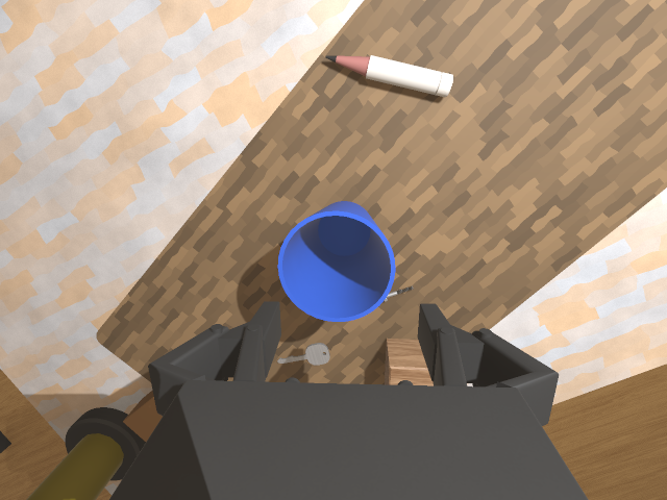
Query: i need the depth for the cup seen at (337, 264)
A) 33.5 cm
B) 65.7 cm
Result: A
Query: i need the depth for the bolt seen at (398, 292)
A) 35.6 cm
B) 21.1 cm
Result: A
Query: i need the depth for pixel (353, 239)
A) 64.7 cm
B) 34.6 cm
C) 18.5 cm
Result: B
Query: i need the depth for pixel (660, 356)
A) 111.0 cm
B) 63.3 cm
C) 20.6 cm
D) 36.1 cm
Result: D
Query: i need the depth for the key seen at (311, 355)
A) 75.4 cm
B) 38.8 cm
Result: B
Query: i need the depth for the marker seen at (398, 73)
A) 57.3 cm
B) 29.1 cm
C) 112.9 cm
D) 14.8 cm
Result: B
